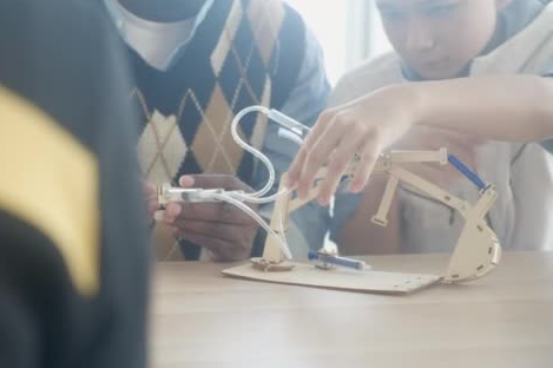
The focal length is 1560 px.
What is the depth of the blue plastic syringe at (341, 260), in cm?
145.3
